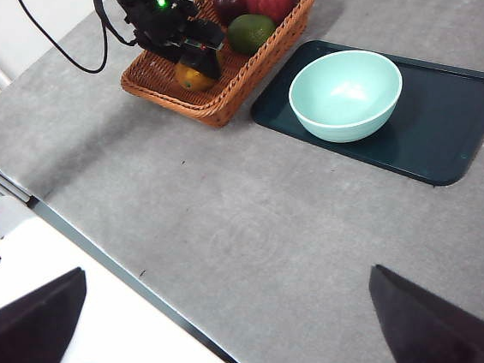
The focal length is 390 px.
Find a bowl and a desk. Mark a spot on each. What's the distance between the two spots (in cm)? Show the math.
Bowl: at (344, 92), depth ≈ 48.6 cm
Desk: at (230, 212), depth ≈ 45.7 cm
Offset across the image ≈ 20.7 cm
Depth offset = 48.6 − 45.7 = 2.9 cm
Distance = √(offset across the image² + depth offset²) = √(20.7² + 2.9²) = 20.9 cm
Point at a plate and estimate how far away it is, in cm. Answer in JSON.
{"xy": [452, 127], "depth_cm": 42.8}
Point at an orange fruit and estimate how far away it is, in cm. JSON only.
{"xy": [191, 76], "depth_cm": 53.7}
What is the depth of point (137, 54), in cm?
70.1
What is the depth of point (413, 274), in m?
0.360
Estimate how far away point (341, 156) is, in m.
0.457
